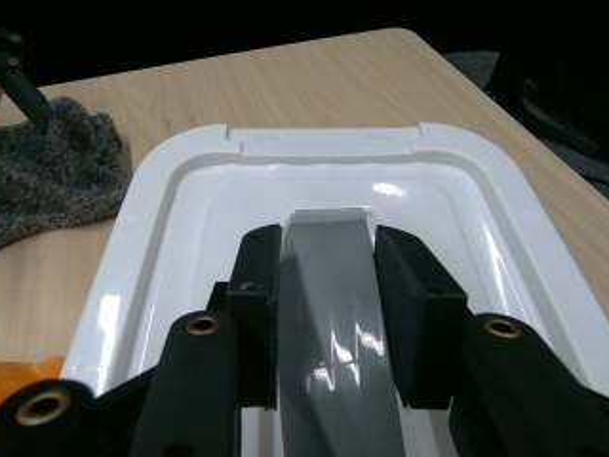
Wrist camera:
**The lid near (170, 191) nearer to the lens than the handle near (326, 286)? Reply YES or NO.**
NO

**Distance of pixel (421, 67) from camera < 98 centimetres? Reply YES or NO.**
YES

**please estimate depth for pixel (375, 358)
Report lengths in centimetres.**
7.9 centimetres

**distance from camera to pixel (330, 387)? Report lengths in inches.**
3.0 inches

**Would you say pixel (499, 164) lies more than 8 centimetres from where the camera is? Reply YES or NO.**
YES

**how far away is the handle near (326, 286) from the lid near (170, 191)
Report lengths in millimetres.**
107 millimetres

